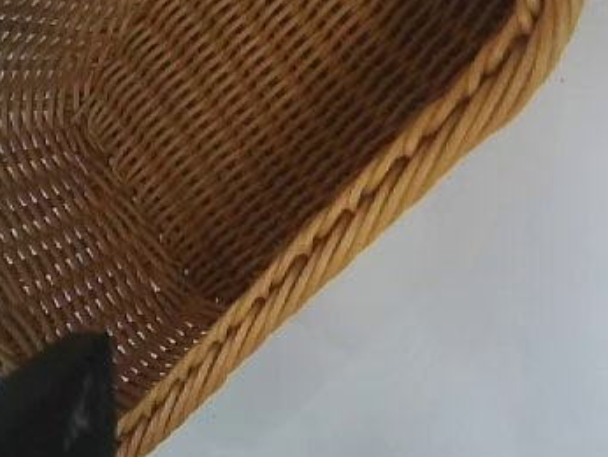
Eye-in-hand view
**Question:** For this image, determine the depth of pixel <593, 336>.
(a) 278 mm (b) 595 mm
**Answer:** (a)

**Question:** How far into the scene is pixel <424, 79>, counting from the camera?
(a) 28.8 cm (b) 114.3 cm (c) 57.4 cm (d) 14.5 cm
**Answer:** (a)

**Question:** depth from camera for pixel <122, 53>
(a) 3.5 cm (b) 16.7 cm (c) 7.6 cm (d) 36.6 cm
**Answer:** (d)

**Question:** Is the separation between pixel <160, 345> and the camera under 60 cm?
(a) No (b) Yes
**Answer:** (b)

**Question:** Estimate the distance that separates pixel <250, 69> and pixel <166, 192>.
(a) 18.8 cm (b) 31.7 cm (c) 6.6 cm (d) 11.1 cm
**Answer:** (c)

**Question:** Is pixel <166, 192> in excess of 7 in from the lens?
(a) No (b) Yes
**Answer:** (b)

